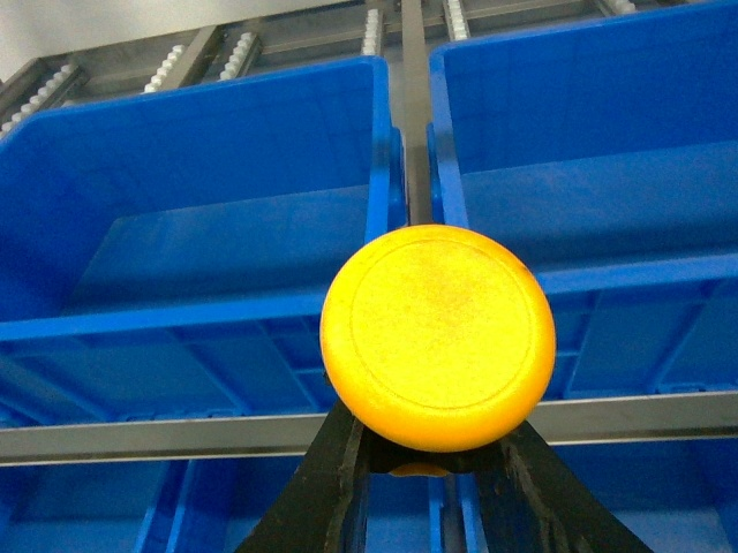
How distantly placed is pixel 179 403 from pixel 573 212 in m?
0.438

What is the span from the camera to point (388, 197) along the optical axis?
337 millimetres

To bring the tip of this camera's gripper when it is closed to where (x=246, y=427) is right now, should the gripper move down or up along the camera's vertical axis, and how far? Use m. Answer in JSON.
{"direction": "down", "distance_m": 0.098}

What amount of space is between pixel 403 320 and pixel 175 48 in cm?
118.5

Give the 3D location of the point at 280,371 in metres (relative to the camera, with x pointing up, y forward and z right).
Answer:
(-0.061, 0.341, -0.071)

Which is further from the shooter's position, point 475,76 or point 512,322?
point 475,76

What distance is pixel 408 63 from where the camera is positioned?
752 millimetres

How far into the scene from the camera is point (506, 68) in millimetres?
466

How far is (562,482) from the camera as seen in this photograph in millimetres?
67

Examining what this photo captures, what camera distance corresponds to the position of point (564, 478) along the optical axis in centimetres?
6.8

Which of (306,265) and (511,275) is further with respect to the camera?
(306,265)

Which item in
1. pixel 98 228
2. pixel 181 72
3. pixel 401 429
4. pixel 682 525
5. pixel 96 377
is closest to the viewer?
pixel 401 429

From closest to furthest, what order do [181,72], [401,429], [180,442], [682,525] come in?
1. [401,429]
2. [180,442]
3. [682,525]
4. [181,72]

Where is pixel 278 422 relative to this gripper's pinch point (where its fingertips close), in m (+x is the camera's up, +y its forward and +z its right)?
(-0.090, 0.289, -0.092)

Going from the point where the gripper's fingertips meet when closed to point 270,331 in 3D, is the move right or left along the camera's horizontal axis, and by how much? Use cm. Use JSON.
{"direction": "left", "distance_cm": 7.7}

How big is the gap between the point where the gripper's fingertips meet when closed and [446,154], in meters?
0.290

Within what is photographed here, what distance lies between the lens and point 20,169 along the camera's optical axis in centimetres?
50.8

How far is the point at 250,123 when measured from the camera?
1.705ft

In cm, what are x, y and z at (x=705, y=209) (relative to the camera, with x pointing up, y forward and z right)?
(8.3, 48.1, 34.1)

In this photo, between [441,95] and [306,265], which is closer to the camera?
[441,95]

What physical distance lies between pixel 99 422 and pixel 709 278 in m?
0.478

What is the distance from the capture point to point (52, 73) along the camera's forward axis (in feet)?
3.577

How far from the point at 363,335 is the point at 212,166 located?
1.842 ft

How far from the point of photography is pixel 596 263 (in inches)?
18.28

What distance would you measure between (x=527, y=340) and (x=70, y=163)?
25.89 inches

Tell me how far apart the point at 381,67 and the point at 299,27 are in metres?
0.688

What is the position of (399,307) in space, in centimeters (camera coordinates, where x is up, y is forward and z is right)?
(-0.3, 7.1, 0.3)
